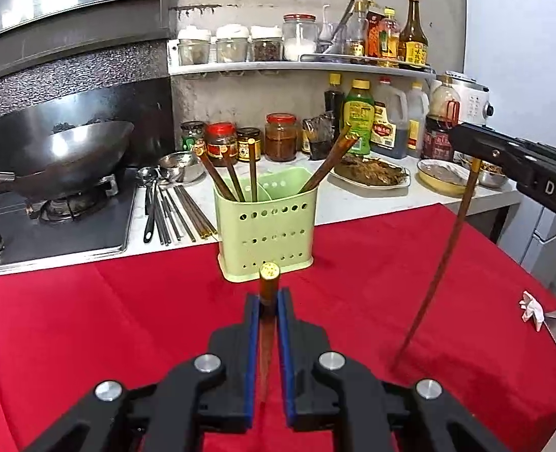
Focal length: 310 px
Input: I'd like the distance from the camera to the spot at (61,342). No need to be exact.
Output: ~323 millimetres
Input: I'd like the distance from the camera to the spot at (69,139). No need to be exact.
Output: ~685 millimetres
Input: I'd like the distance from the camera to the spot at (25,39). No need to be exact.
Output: ~509 millimetres
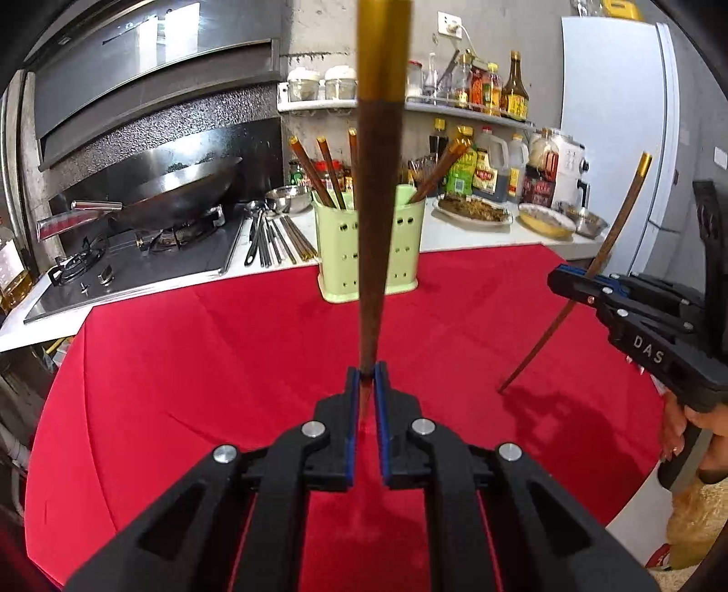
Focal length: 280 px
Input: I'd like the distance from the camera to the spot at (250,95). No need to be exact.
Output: ~569 millimetres
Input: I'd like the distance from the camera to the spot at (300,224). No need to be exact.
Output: ~627 millimetres
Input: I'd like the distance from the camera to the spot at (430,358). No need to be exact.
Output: ~305 millimetres
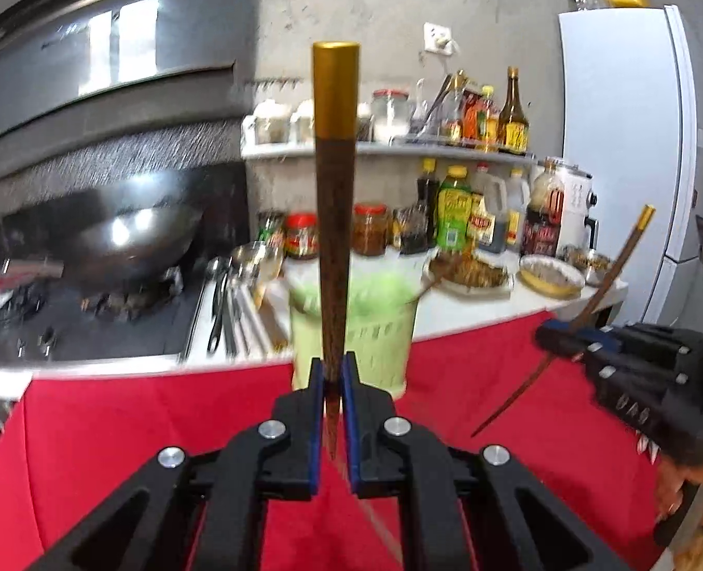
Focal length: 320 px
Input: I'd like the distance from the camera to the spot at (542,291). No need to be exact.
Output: ~649 millimetres
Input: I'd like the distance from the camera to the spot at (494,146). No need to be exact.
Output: ~749 millimetres
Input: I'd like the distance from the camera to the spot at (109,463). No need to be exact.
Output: ~246 millimetres
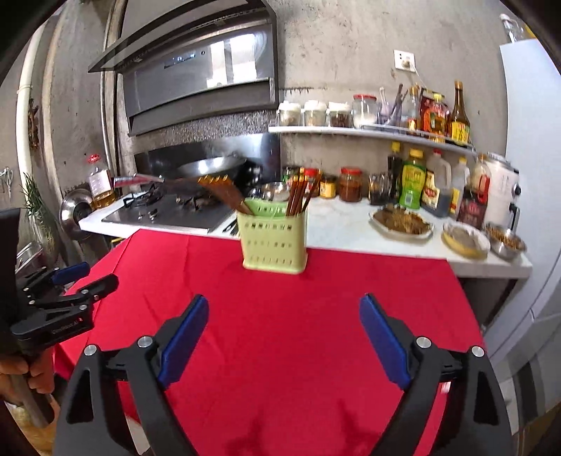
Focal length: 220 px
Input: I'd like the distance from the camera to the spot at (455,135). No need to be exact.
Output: ~532 millimetres
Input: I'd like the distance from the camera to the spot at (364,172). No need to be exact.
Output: ~825 millimetres
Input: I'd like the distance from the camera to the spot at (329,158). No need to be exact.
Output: ~837 millimetres
